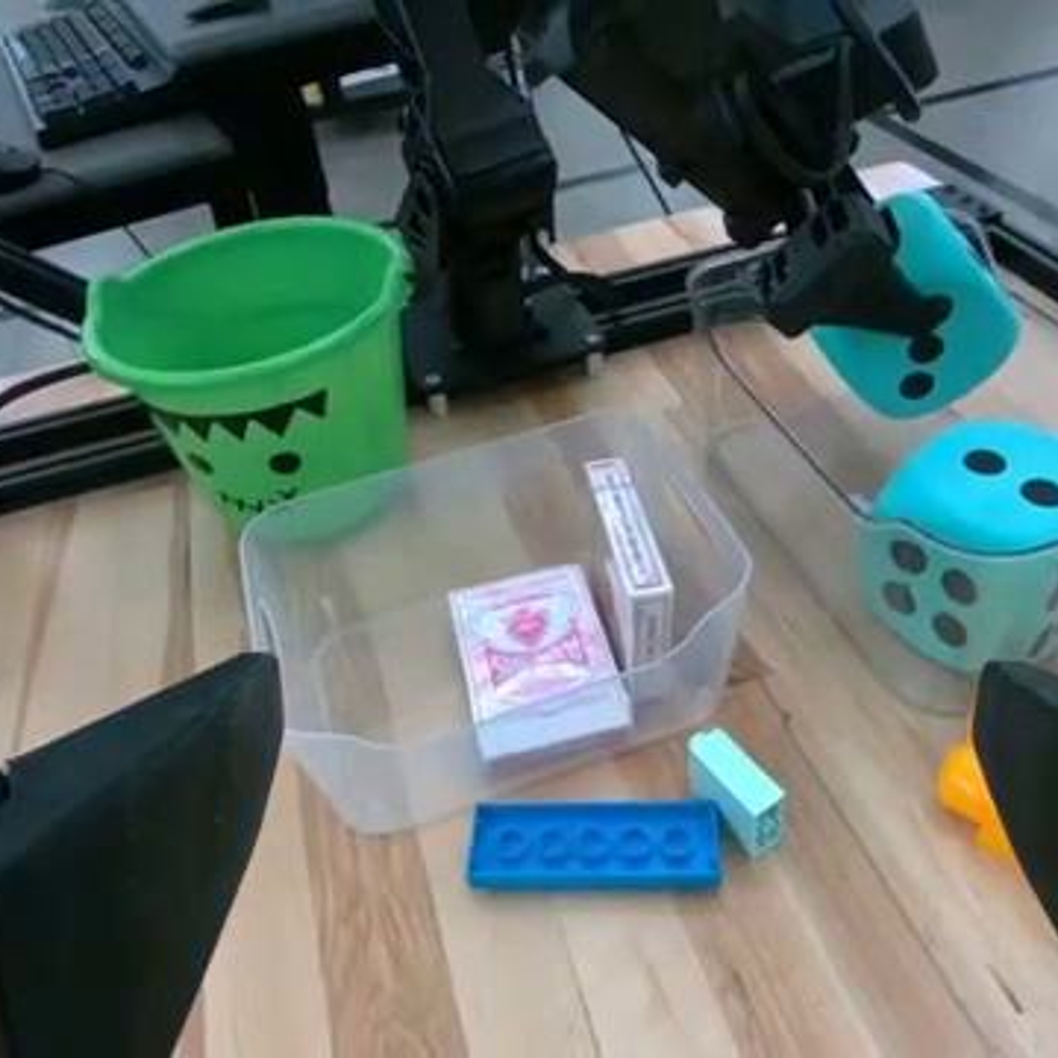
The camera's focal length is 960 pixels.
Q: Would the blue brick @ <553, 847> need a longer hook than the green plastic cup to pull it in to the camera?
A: No
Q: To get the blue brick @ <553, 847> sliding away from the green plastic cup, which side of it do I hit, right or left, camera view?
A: Left
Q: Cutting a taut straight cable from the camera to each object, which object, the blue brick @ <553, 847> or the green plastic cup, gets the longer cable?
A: The green plastic cup
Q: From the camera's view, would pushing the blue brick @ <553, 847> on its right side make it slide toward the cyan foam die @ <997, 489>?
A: No
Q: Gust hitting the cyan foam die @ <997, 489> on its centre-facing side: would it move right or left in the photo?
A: Right
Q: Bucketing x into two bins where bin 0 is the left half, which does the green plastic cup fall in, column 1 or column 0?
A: Column 0
